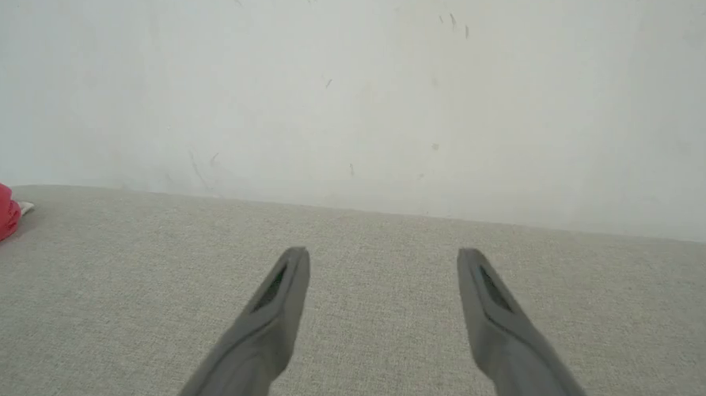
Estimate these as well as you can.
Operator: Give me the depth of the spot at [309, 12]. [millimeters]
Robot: 500 mm, roughly.
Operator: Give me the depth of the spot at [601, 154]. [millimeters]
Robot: 496 mm, roughly.
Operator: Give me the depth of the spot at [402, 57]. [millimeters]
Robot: 499 mm, roughly.
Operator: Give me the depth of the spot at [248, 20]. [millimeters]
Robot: 524 mm, roughly.
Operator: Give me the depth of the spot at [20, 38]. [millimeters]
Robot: 616 mm, roughly.
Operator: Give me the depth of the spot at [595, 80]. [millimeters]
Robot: 455 mm, roughly.
